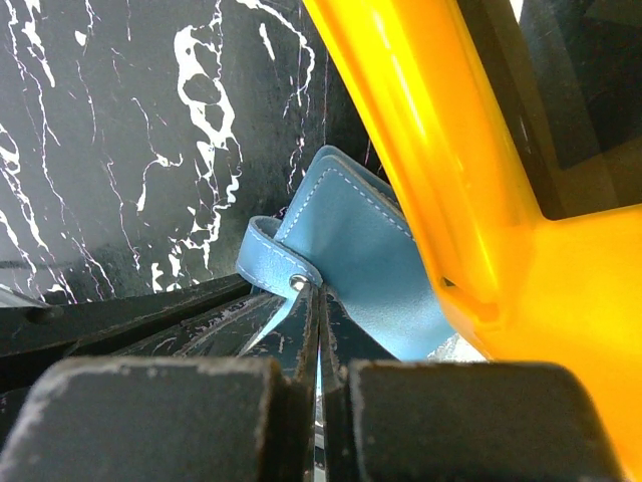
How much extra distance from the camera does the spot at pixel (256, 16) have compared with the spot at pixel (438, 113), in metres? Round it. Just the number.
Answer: 0.04
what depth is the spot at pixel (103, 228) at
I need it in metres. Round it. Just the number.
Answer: 0.22
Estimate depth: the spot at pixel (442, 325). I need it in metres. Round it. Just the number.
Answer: 0.14
